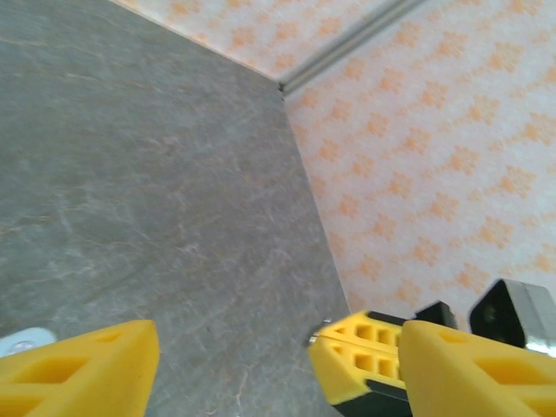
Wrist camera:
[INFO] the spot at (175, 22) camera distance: 57.9 cm
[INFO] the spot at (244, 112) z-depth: 64.9 cm
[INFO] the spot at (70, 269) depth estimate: 32.1 cm
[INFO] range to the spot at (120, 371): 7.3 cm
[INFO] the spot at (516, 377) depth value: 7.0 cm
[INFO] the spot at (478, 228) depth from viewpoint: 62.5 cm
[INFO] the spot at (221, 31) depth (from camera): 64.4 cm
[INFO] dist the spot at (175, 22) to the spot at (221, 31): 9.7 cm
